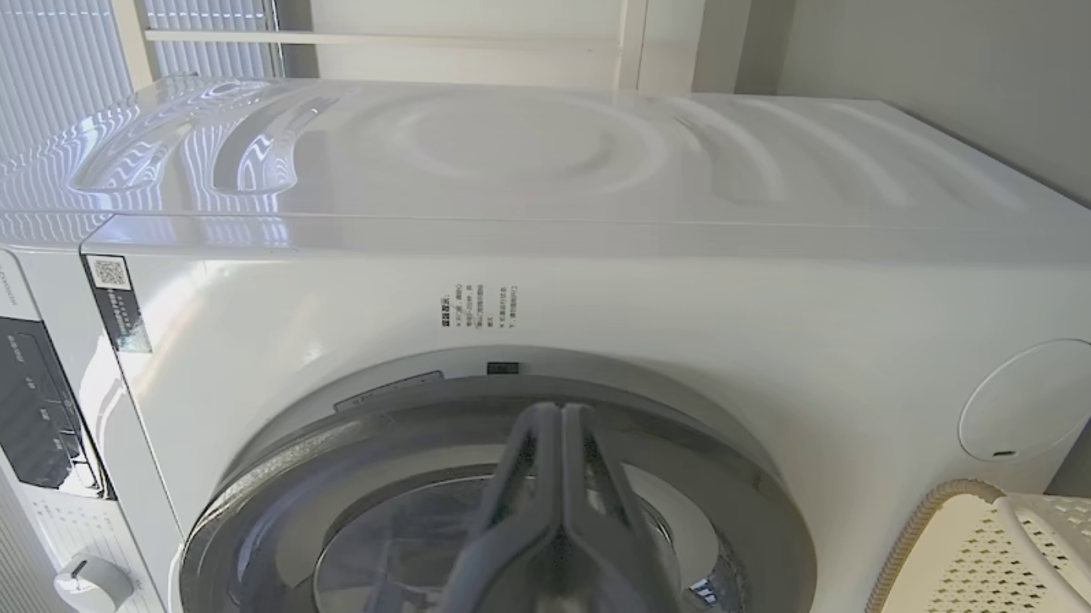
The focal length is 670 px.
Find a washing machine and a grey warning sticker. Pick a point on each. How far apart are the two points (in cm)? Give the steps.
Washing machine: pixel (263, 293), depth ≈ 37.8 cm
Grey warning sticker: pixel (106, 266), depth ≈ 36.9 cm
Offset across the image ≈ 8.7 cm
Depth offset = 37.8 − 36.9 = 0.9 cm
Straight-line distance = √(offset across the image² + depth offset²) = √(8.7² + 0.9²) = 8.7 cm
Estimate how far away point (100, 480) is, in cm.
45.5
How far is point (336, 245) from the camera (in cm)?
38.5
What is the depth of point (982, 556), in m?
0.492
